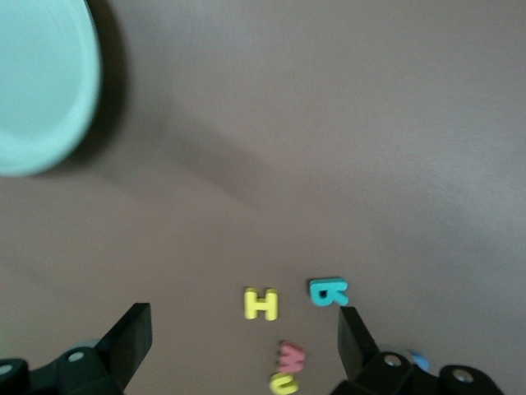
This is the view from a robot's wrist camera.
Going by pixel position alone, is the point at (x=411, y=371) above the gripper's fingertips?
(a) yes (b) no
b

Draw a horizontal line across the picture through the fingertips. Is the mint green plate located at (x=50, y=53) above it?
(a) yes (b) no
a

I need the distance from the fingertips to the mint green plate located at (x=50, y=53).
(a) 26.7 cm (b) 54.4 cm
a

